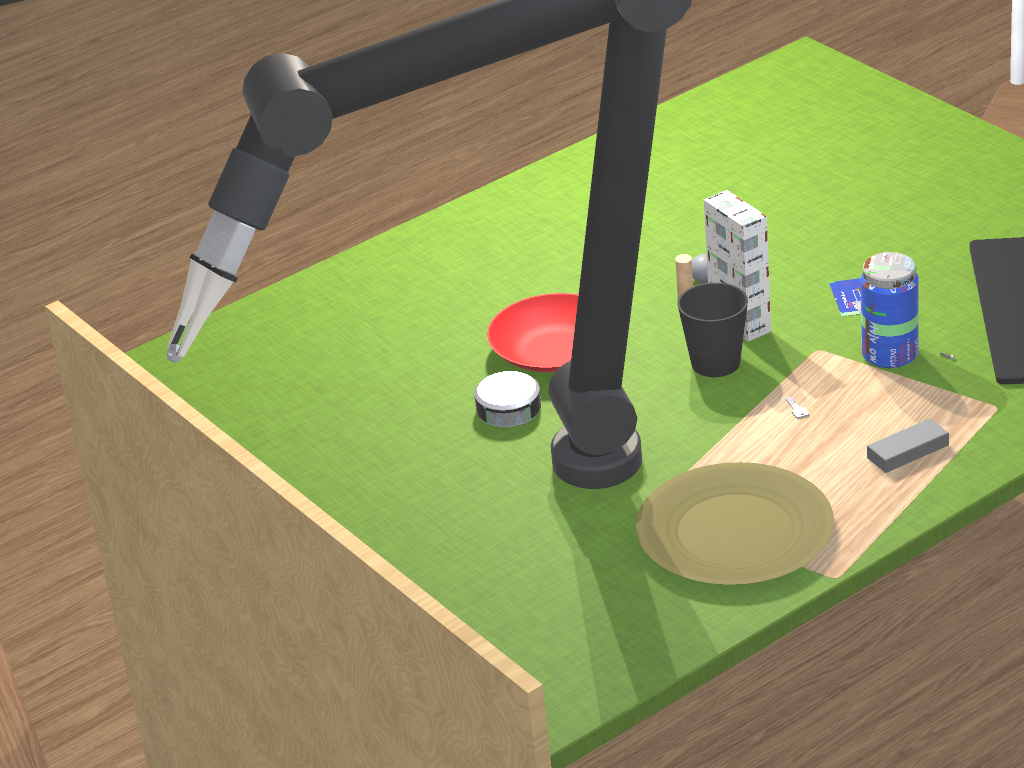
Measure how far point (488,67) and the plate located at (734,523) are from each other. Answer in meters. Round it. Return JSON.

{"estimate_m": 2.9}

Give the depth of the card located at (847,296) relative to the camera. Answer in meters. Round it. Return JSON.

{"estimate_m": 3.6}

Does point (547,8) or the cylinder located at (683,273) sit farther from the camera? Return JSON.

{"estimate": "cylinder located at (683,273)"}

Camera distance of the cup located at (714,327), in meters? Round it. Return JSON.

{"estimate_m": 3.5}

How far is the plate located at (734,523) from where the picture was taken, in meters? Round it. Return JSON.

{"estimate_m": 3.3}

